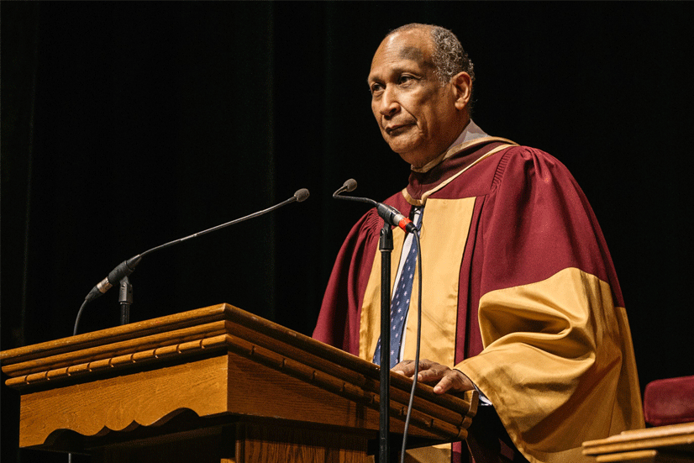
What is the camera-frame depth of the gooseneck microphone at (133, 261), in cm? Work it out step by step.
Edge pixels: (72, 333), (308, 190)
Real span across the line of sight ~ 41.8 cm
Span in pixels = sqrt((308 - 72)**2 + (333 - 190)**2) = 276 px
Focal length ~ 4560 px
Depth = focal length * real span / span in pixels = 4560 * 41.8 / 276 = 690.6 cm
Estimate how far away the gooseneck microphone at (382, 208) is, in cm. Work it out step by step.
Edge pixels: (334, 191), (417, 231)
Real span across the line of sight ~ 13.6 cm
Span in pixels = sqrt((417 - 334)**2 + (231 - 191)**2) = 92 px
Depth = focal length * real span / span in pixels = 4560 * 13.6 / 92 = 674.1 cm
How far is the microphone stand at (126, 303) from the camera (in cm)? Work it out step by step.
Edge pixels: (126, 276), (125, 324)
Real span across the line of sight ~ 7.3 cm
Span in pixels = sqrt((126 - 125)**2 + (324 - 276)**2) = 48 px
Depth = focal length * real span / span in pixels = 4560 * 7.3 / 48 = 693.5 cm
